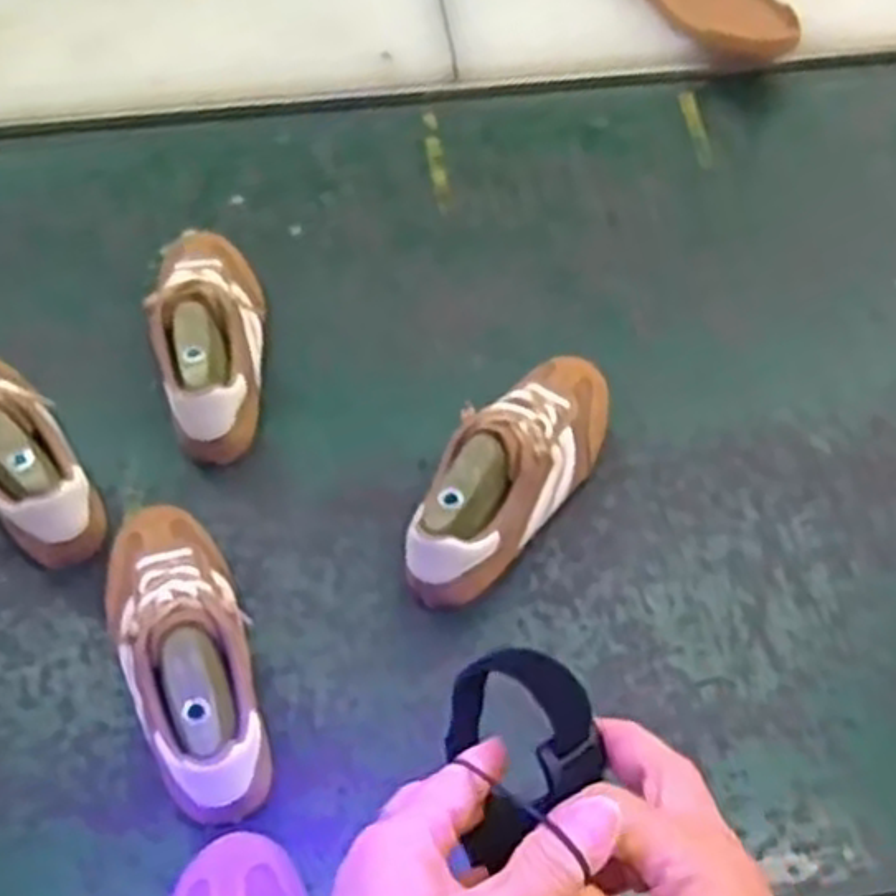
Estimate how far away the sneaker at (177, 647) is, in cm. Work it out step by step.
Edge pixels: (141, 509), (240, 822)
True size parallel to the image plane ≈ 20.9 cm
Apparent size = √((240 - 141)² + (822 - 509)²) = 328 px
Focal length ≈ 1080 px
Depth = focal length × true size / apparent size = 1080 × 20.9 / 328 = 68.8 cm
